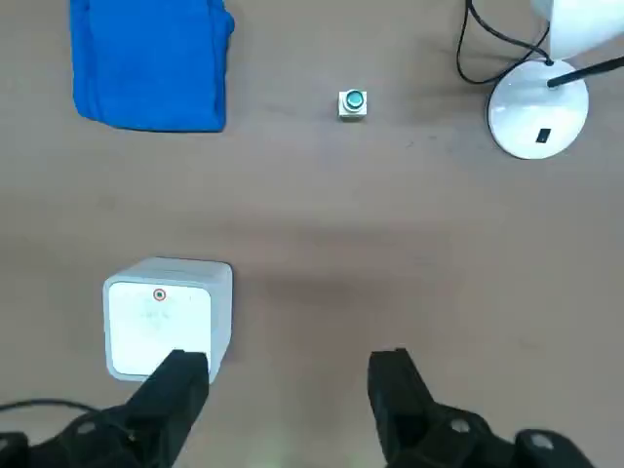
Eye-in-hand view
Q1. ok so the white rounded-square box seen at (167,316) and the spot at pixel (304,420), which one is further away from the camera in this shot
A1. spot at pixel (304,420)

Q2. distance from the spot at pixel (366,236) to the spot at pixel (568,372)? In mm, please. A rough figure will do. Just the number.
A2. 420

Q3. If you measured from the camera, would the spot at pixel (366,236) or the spot at pixel (191,287) be closer?
A3. spot at pixel (191,287)

Q4. Measure the spot at pixel (304,420) to the white rounded-square box seen at (167,316), straight line. In mm, please. A rough figure will do. Just the number.
A4. 321

Q5. Guess how far the spot at pixel (568,372) is from the lens. In mm, please. A rough figure will do. Just the number.
A5. 629

Q6. Compared with the spot at pixel (601,32), is the spot at pixel (539,409) farther from the camera?
A6. Yes

